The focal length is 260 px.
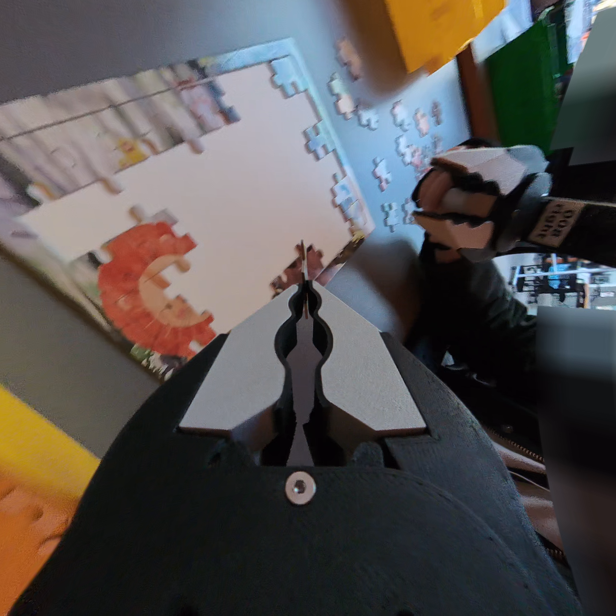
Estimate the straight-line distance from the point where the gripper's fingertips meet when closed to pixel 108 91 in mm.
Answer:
173

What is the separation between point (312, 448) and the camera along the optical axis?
27.2cm

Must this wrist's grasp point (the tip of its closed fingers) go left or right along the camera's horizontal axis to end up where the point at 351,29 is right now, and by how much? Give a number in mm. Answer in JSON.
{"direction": "right", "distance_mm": 55}

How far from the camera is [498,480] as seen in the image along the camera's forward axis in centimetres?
5.4

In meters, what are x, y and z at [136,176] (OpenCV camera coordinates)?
(-0.113, -0.086, 0.170)

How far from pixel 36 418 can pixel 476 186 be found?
355 mm

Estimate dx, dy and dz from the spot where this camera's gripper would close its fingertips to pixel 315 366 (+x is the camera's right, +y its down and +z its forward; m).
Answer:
(0.009, 0.077, 0.124)

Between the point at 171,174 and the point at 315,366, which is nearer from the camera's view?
the point at 171,174

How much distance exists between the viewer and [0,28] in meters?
0.132

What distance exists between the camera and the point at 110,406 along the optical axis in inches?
6.34

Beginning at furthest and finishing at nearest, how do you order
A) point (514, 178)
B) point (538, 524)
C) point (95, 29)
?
point (538, 524) → point (514, 178) → point (95, 29)

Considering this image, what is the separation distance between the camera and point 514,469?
35.9cm

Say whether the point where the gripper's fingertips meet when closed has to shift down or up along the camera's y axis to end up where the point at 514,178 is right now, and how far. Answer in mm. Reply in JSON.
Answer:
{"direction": "up", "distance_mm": 92}

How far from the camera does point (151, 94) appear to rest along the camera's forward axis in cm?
17.7

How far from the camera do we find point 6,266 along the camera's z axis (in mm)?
133

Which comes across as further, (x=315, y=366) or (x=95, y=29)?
(x=315, y=366)

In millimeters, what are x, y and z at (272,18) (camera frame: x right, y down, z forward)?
(-34, -272, 243)

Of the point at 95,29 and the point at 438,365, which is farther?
the point at 438,365

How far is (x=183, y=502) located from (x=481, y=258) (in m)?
0.294

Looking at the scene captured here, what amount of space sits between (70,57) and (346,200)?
0.246 m

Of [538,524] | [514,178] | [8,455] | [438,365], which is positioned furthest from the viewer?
[438,365]

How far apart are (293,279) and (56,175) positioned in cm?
17.5

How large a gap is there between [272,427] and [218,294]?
0.510 ft

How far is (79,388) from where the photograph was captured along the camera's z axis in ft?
0.497

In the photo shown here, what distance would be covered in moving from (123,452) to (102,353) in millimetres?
129

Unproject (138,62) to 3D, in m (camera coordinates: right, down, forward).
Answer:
(-0.113, -0.163, 0.172)

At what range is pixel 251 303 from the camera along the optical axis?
0.226 m
